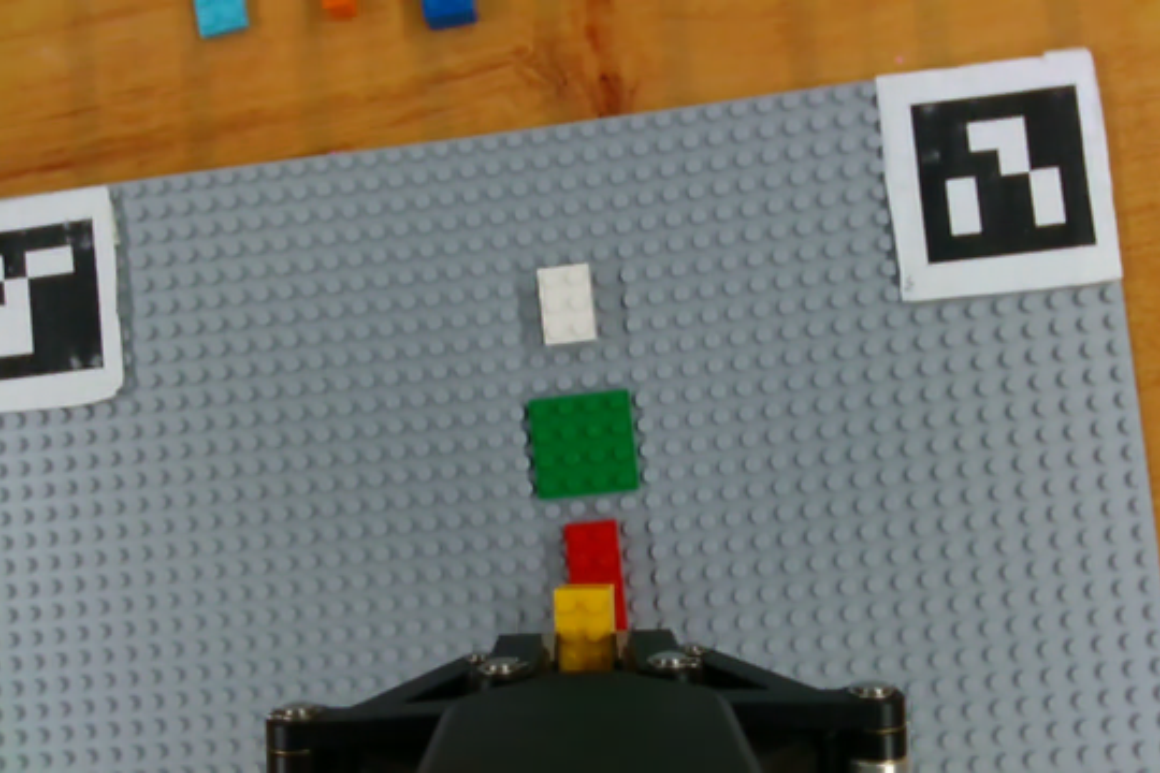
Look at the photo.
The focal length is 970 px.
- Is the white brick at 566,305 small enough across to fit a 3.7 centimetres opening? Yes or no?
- Yes.
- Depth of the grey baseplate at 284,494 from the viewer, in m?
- 0.311 metres or so.
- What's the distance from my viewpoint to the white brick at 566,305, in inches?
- About 11.7 inches.
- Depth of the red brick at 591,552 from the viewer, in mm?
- 293 millimetres from the camera.
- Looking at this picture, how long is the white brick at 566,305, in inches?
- That's around 0.9 inches.
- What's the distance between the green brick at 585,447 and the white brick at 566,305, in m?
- roughly 0.044 metres
